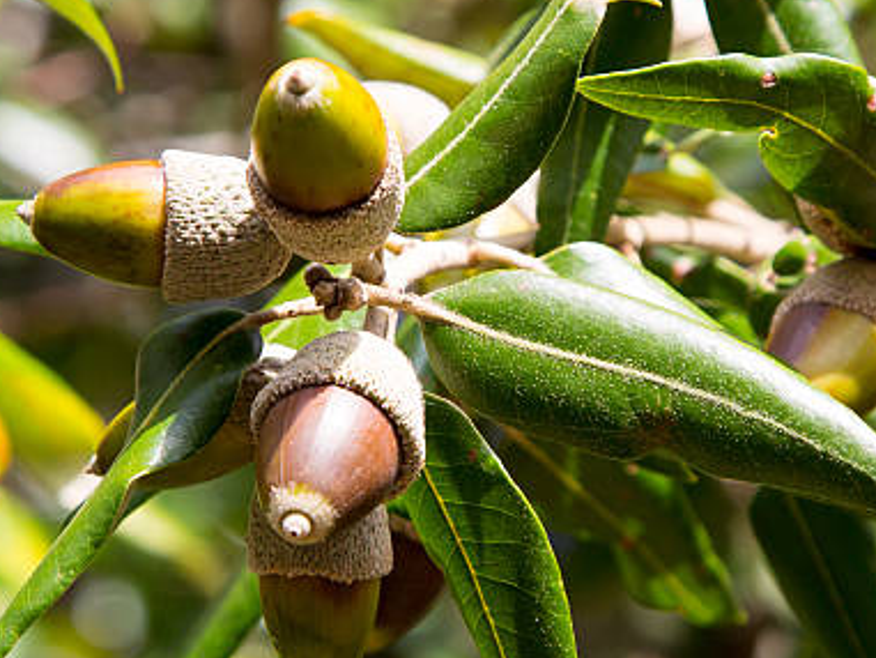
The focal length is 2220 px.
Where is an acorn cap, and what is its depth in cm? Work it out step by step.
Pixel: (336, 224)
Opposite edges: (274, 231), (403, 201)
Apparent size = sqrt((403 - 274)^2 + (231 - 201)^2) = 132 px
Physical size: about 1.2 cm
Depth = focal length * physical size / apparent size = 2220 * 1.2 / 132 = 20.2 cm
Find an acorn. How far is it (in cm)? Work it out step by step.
Pixel: (162, 226)
Opposite edges: (21, 205), (290, 254)
Apparent size = sqrt((290 - 21)^2 + (254 - 205)^2) = 273 px
Physical size: about 2.5 cm
Depth = focal length * physical size / apparent size = 2220 * 2.5 / 273 = 20.3 cm
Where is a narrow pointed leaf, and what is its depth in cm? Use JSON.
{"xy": [658, 392], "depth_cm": 20.1}
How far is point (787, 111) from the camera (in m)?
0.215
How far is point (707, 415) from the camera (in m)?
0.199
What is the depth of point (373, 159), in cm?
19.7
